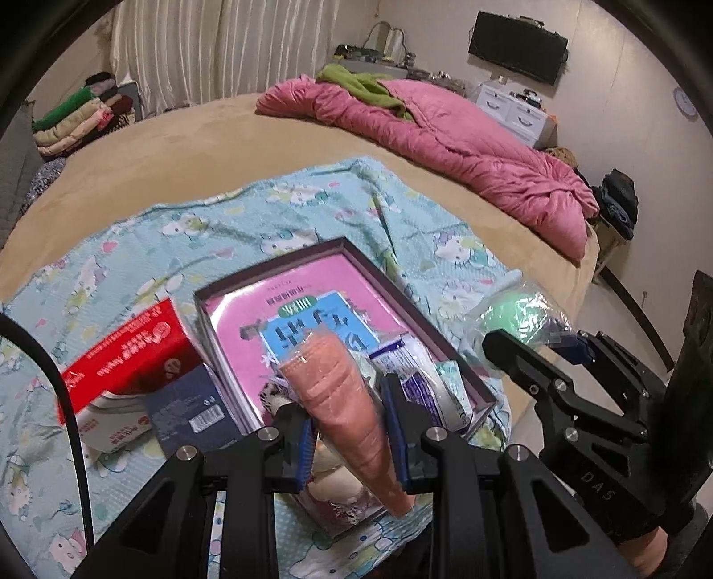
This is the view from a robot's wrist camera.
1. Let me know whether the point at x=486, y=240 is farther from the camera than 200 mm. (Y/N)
Y.
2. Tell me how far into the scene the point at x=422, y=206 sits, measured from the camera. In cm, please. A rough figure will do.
The depth is 51 cm.
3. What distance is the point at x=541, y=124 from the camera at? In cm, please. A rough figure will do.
Estimated at 116 cm.
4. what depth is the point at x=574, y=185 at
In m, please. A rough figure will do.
Somewhere near 0.59 m.
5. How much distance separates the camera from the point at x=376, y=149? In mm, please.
Maybe 708 mm.
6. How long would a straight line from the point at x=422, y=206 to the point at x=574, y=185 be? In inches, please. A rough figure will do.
Estimated: 24 in.
